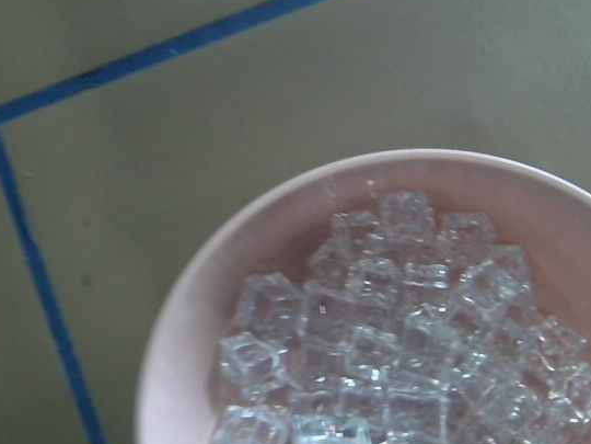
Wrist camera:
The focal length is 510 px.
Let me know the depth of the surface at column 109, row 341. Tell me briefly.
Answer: It's 0.282m away.
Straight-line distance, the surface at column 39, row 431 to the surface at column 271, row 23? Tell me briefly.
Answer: 0.262m
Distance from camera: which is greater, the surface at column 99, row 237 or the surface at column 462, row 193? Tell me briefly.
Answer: The more distant is the surface at column 99, row 237.
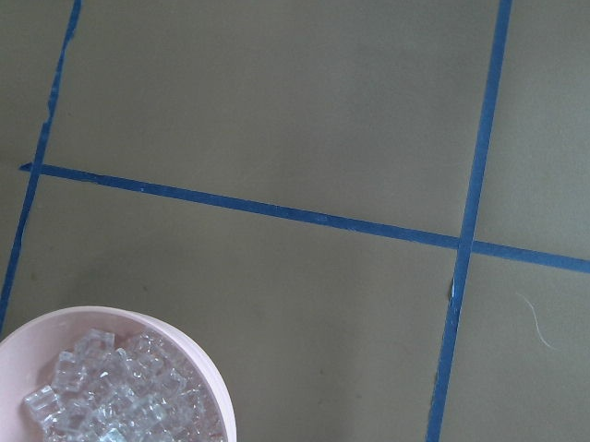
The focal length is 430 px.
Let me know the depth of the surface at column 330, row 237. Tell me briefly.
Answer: It's 0.369m away.
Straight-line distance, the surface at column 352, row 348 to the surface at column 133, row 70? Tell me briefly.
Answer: 0.328m
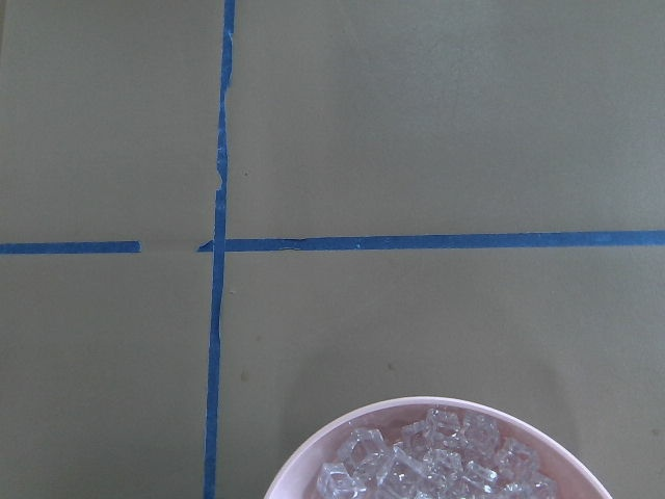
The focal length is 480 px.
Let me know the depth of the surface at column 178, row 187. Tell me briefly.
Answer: It's 0.402m away.
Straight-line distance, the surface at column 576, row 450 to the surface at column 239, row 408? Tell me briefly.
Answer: 0.240m
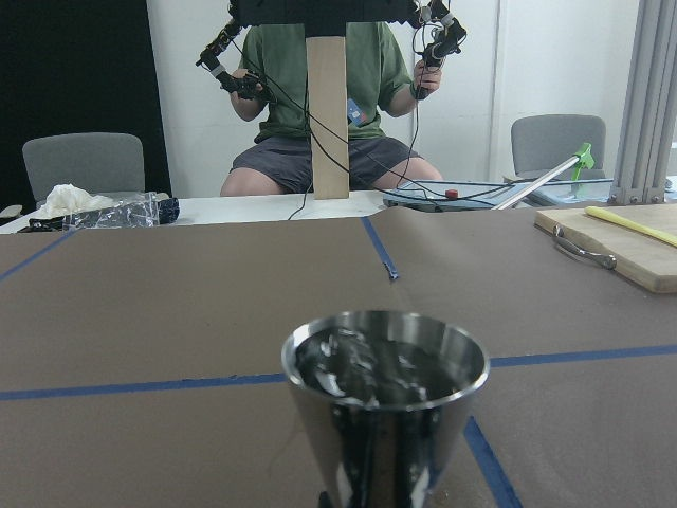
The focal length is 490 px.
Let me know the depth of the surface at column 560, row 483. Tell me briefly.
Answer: It's 0.228m away.
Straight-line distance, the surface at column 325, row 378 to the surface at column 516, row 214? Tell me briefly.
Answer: 0.560m
